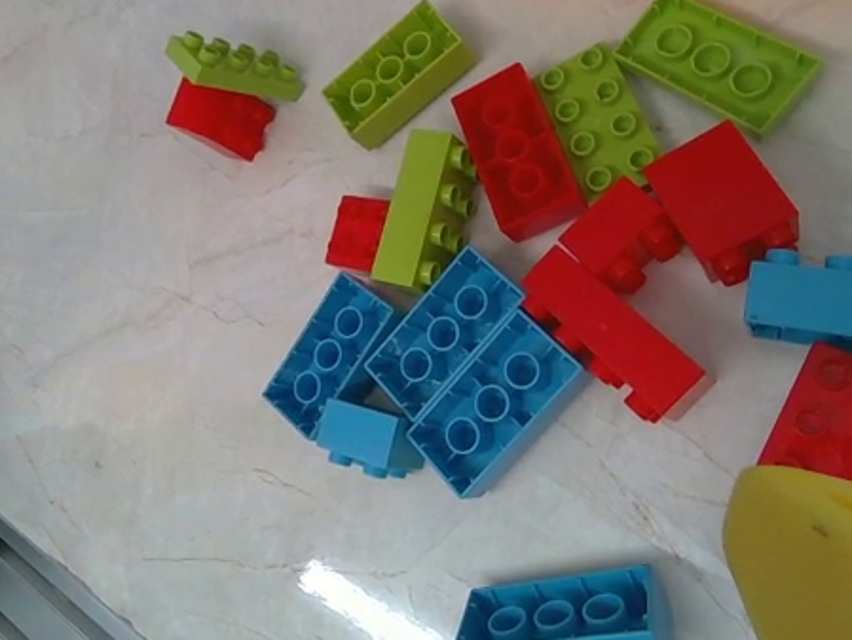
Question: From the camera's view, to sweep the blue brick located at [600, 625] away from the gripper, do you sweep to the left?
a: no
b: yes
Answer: a

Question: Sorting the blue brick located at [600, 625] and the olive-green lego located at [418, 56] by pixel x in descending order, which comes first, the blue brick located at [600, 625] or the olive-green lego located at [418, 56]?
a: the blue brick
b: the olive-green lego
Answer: a

